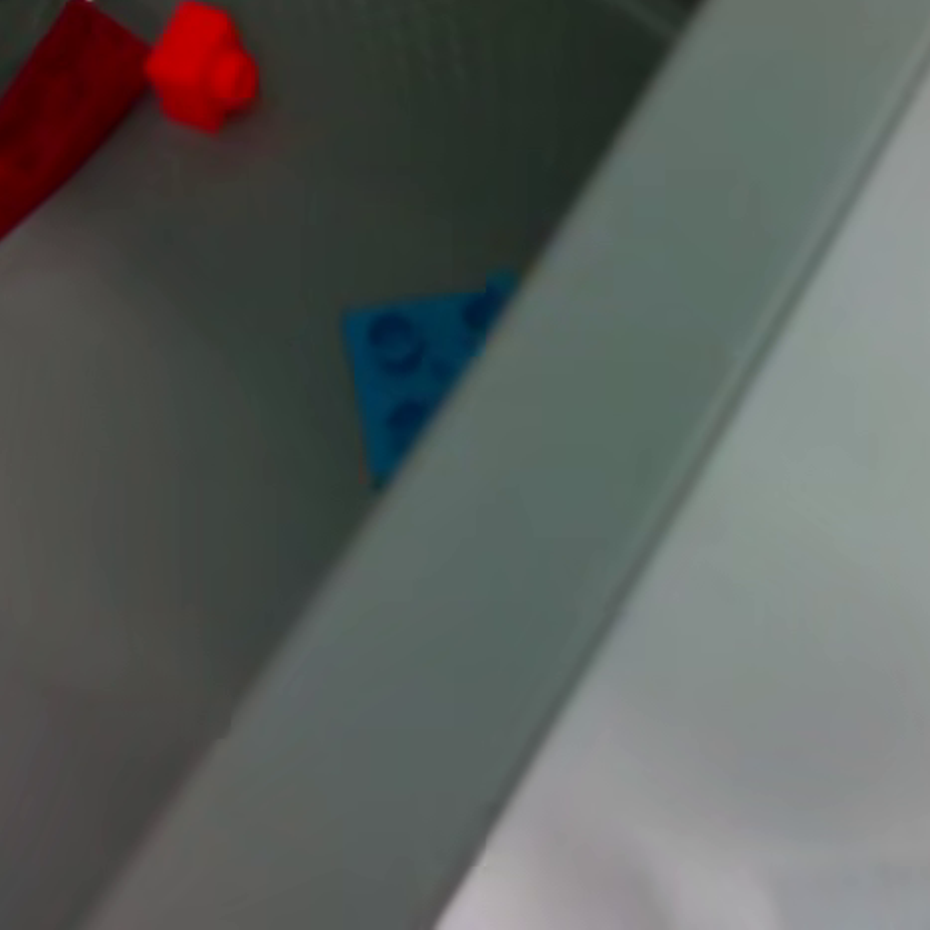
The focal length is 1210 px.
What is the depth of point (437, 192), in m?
0.222
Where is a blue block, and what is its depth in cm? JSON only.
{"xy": [411, 347], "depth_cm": 20.5}
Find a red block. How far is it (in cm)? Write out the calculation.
Position in the image: (204, 74)
Opposite edges: (177, 118), (232, 26)
Size in the image = √((232 - 177)² + (118 - 26)²) = 107 px
Physical size ≈ 1.9 cm
Distance from the camera = focal length · physical size / size in the image = 1210 · 1.9 / 107 = 21.5 cm
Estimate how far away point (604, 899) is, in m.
0.191
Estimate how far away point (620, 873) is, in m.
0.192
